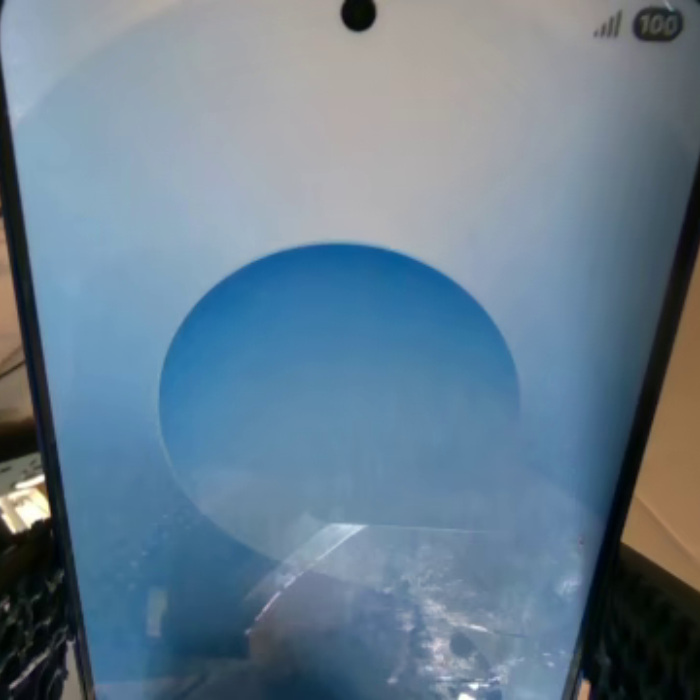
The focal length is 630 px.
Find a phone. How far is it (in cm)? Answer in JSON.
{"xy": [356, 197], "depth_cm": 6.7}
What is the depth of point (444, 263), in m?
0.07
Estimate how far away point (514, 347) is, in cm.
7.2
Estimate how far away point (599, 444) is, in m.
0.08
